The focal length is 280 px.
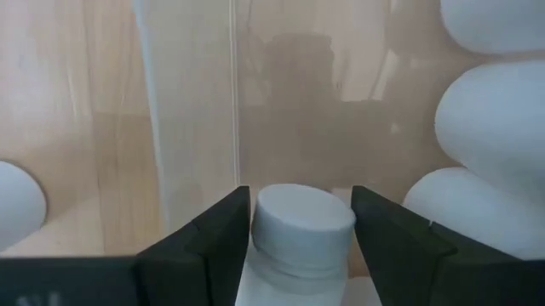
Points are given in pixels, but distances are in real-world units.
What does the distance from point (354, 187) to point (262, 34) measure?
0.218ft

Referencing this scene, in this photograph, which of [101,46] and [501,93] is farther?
[101,46]

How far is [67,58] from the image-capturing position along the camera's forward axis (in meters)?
0.11

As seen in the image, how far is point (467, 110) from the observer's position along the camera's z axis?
0.300 ft

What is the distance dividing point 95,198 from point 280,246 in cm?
9.6

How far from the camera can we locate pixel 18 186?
0.12 m

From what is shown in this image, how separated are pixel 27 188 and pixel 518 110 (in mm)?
188

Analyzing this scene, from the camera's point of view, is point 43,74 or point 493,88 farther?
point 43,74

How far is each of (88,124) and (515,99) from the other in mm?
155

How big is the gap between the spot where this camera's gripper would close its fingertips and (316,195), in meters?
0.009

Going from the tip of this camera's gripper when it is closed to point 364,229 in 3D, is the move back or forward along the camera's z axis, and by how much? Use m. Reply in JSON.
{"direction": "back", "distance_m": 0.023}

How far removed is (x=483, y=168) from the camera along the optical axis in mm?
88

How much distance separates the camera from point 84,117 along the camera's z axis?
11.8 centimetres

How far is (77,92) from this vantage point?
0.378 feet

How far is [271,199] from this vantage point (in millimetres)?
96

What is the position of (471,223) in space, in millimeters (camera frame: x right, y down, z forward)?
(64, 23, 88)

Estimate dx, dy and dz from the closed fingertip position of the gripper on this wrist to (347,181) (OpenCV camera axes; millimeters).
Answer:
(22, -6, 8)

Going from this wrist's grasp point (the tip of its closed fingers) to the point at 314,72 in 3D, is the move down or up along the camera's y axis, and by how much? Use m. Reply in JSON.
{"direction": "up", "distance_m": 0.050}

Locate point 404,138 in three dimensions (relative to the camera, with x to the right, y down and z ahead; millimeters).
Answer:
(53, -6, 111)

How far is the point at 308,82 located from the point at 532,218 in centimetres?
8.1

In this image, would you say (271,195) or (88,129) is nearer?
(271,195)

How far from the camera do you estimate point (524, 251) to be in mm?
77

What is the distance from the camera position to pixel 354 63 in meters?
0.10

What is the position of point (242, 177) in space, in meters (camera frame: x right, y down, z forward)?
(-0.013, 0.011, 0.121)

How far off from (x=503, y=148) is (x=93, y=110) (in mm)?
149
